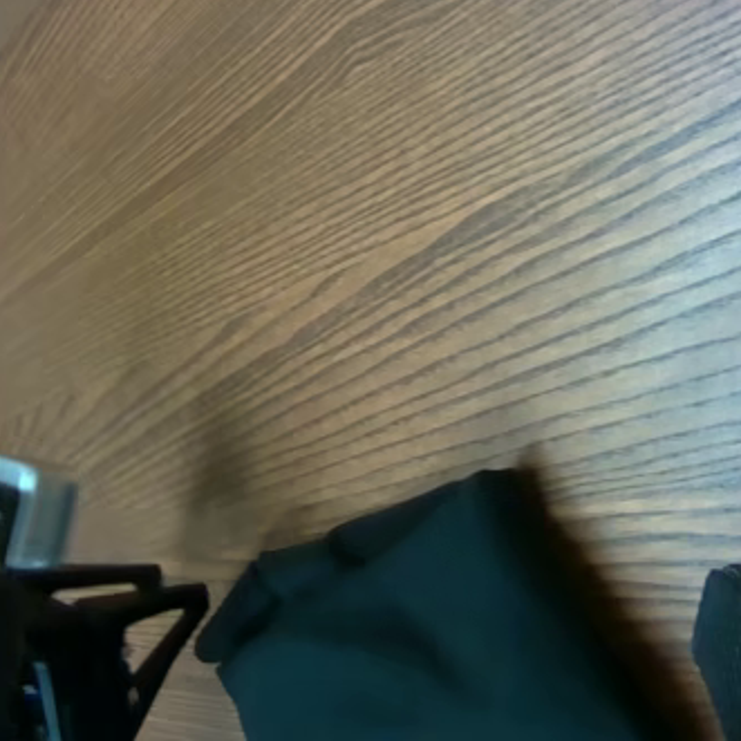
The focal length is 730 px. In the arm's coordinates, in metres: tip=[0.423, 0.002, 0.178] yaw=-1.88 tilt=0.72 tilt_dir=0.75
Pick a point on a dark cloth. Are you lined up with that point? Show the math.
Dark cloth: pixel (401, 630)
Going straight down, the gripper lands at: (704, 395)
Offset right in the picture ≈ -0.101 m
Offset up in the picture ≈ -0.102 m
Picture right, in the arm's axes = (cos(yaw), sin(yaw)) = (cos(-1.88), sin(-1.88)) = (-0.304, -0.953)
Picture up, in the arm's axes = (-sin(yaw), cos(yaw)) = (0.953, -0.304)
Move = offset right × picture right + offset up × picture up = -0.101 × (-0.304, -0.953) + (-0.102) × (0.953, -0.304) = (-0.067, 0.127) m
Target = tip + move = (0.423, 0.002) + (-0.067, 0.127) = (0.356, 0.129) m
Length of the move = √((-0.067)² + 0.127²) = 0.144 m
Lined up (within 0.02 m)? 0.144 ≥ 0.02, so no
